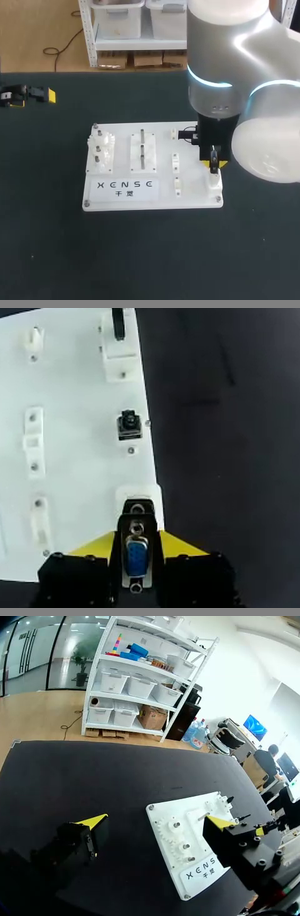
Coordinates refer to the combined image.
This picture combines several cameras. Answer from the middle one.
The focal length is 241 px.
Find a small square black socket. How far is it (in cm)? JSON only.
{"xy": [129, 424], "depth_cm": 16.5}
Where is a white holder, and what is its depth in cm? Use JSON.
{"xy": [121, 365], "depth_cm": 18.0}
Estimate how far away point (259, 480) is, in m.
0.204
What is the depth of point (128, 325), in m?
0.176
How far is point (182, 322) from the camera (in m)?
0.213
